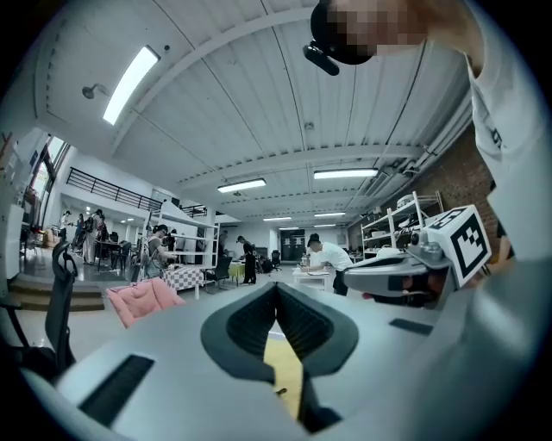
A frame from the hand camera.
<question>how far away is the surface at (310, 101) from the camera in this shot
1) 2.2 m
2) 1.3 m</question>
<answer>2) 1.3 m</answer>
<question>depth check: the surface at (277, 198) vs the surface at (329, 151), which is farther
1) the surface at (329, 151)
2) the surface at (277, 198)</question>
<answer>2) the surface at (277, 198)</answer>
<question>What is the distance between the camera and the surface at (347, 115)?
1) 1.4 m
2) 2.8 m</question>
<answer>1) 1.4 m</answer>
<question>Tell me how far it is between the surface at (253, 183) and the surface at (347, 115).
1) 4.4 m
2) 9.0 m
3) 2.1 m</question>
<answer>3) 2.1 m</answer>
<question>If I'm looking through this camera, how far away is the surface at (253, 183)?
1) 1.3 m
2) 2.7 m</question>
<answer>2) 2.7 m</answer>
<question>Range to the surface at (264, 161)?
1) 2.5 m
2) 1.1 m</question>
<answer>1) 2.5 m</answer>
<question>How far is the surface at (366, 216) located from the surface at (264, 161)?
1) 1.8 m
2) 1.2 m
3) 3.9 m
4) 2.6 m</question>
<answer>3) 3.9 m</answer>
